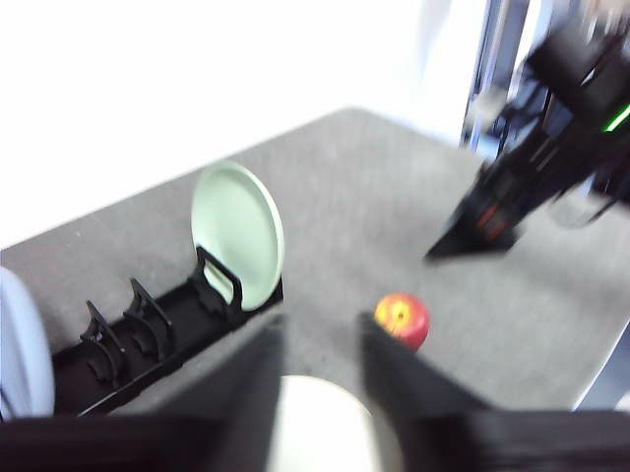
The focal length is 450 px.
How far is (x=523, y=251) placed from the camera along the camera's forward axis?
0.753 meters

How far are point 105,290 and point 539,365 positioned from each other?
0.625 meters

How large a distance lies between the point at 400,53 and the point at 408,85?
0.124 metres

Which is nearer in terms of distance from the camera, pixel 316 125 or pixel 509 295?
pixel 509 295

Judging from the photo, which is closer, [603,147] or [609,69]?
[609,69]

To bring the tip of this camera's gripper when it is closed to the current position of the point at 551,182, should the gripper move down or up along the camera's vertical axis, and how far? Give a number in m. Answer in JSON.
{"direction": "up", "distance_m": 0.080}

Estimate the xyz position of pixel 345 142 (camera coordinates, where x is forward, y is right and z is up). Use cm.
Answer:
(103.9, 5.3, 22.1)

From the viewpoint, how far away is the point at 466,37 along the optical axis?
147.7 cm

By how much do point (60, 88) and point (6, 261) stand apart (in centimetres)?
29.2

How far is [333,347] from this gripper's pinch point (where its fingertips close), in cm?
49.7

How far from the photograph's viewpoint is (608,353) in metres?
0.598

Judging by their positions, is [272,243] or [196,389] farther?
[272,243]

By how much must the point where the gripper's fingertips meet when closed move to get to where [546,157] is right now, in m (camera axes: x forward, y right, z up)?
(0.282, 0.201, 0.101)

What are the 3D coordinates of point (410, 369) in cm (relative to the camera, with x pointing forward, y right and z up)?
(9.4, 1.9, -2.8)

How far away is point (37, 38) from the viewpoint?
65.1 cm

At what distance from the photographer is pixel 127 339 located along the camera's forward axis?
59.8cm

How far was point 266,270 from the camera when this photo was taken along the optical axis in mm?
600

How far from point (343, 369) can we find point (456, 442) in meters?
0.538

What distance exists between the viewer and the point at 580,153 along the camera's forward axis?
0.385 meters

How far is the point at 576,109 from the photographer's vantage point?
0.368 m

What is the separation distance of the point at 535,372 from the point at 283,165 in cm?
61.9

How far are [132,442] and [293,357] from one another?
1.822ft

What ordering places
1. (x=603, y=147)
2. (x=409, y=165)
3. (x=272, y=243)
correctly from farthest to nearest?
1. (x=409, y=165)
2. (x=272, y=243)
3. (x=603, y=147)

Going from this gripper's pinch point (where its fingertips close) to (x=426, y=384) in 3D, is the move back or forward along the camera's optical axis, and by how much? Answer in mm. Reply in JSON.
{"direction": "back", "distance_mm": 36}

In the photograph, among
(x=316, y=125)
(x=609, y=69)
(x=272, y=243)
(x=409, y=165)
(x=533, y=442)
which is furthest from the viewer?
(x=316, y=125)

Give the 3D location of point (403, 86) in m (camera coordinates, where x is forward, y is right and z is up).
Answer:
(1.351, 0.243, 0.455)

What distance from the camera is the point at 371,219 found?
817 mm
